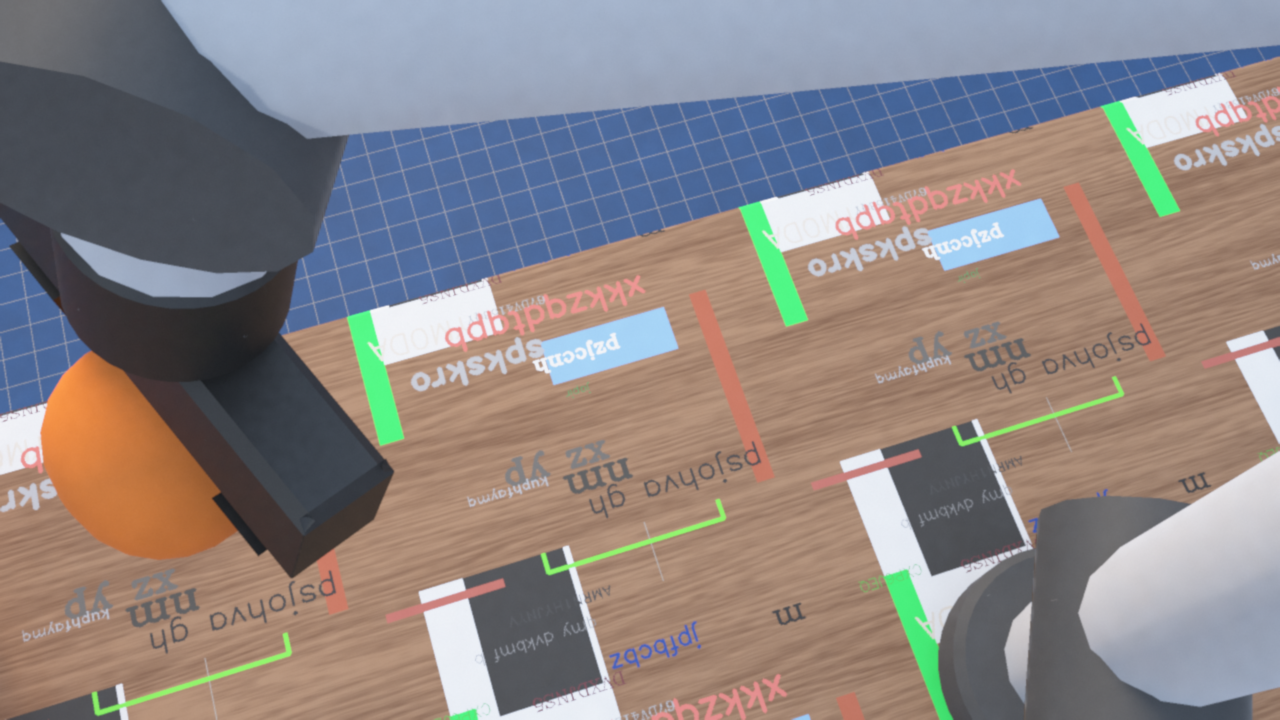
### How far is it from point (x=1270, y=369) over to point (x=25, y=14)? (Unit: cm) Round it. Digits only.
58

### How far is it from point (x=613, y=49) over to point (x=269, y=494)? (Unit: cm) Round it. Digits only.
21

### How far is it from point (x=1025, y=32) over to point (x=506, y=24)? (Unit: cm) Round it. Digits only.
7

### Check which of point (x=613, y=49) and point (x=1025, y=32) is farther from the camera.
point (x=613, y=49)

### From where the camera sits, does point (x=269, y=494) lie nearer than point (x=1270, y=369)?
yes

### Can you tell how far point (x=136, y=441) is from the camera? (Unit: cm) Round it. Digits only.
40

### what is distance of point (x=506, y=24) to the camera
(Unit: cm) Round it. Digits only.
18

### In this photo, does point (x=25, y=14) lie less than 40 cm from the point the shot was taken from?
yes

